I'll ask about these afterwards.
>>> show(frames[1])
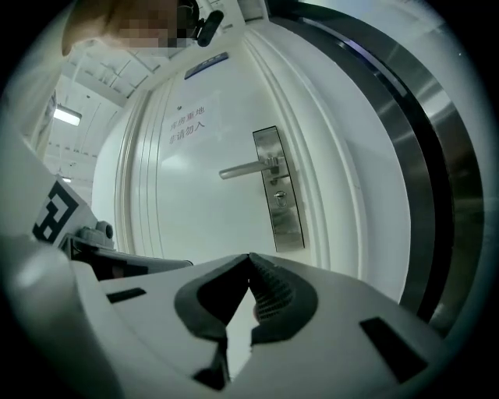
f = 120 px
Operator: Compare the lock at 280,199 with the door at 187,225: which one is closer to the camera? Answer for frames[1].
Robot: the lock
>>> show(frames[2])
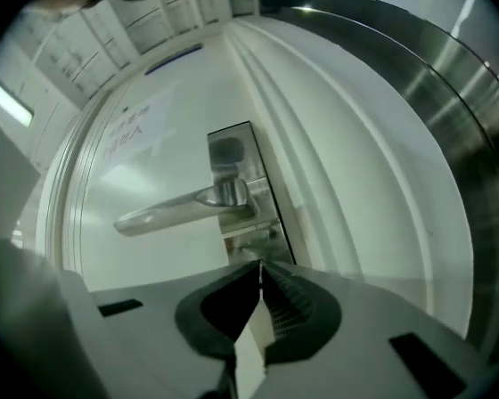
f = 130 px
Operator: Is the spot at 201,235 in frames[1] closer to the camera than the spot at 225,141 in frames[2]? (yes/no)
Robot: no
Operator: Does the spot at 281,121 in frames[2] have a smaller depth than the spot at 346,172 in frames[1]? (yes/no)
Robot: yes
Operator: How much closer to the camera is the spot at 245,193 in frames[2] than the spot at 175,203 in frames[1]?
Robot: 25.5 centimeters
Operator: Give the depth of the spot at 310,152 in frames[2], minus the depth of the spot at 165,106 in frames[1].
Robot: -35.4 centimeters
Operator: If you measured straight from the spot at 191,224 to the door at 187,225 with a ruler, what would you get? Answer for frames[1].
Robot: about 1.7 centimeters
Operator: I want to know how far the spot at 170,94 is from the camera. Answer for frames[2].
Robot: about 26.5 centimeters
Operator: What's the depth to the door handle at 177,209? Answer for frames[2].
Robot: about 9.7 centimeters
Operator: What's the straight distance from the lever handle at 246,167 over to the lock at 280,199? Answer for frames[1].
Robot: about 10.7 centimeters
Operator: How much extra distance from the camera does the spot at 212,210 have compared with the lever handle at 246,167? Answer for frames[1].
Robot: about 8.1 centimeters
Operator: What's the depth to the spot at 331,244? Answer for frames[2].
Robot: about 9.6 centimeters
